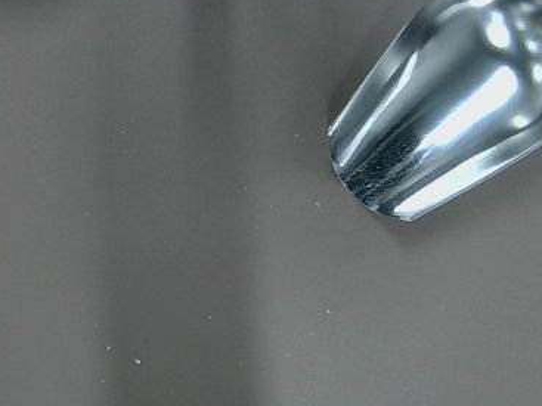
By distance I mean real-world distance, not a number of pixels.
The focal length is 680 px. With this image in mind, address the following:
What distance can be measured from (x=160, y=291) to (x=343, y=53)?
180 millimetres

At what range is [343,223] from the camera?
15.93 inches

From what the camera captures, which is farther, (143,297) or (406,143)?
(143,297)

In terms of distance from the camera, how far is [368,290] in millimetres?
403

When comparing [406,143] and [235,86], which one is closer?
[406,143]

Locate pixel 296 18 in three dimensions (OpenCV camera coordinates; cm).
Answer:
(1.5, -11.1, 40.9)

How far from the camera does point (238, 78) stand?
0.411 metres

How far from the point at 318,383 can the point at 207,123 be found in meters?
0.168

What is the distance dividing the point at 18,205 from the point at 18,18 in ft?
0.386

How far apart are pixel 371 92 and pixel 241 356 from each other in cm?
17.2

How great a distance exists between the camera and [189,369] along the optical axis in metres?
0.410

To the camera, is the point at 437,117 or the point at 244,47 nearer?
the point at 437,117

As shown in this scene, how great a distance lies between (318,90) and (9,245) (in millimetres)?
212

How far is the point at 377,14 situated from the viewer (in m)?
0.406

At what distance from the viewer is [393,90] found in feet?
1.244

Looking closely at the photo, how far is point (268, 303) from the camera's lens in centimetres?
40.7

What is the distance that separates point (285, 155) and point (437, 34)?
0.358ft

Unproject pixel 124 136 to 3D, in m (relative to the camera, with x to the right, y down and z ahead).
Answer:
(-0.090, -0.041, 0.415)

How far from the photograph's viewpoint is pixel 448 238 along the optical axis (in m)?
0.400

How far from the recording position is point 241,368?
40.7cm

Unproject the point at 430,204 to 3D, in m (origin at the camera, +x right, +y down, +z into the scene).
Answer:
(0.087, 0.001, 0.377)
